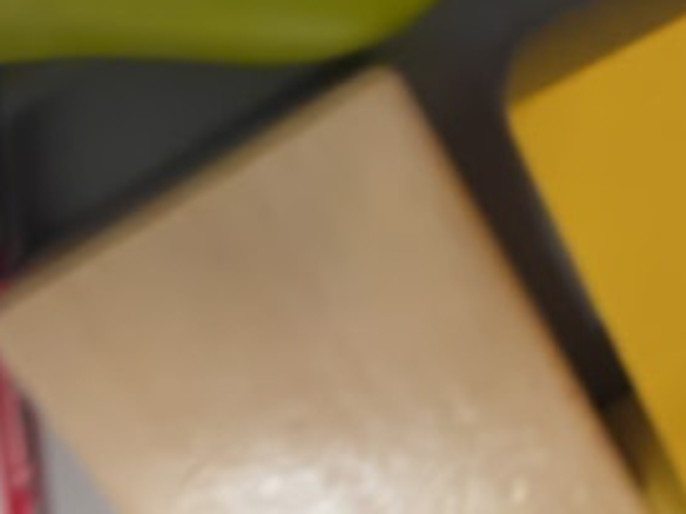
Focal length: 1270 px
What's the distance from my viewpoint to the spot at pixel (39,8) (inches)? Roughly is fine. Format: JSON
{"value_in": 4}
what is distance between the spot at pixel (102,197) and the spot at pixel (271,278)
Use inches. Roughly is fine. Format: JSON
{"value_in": 1}
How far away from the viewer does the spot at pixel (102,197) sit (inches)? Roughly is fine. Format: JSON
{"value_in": 5}
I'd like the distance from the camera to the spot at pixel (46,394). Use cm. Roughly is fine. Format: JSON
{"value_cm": 12}
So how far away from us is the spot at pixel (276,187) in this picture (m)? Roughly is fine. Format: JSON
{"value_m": 0.12}
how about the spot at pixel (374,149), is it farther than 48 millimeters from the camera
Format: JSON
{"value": true}
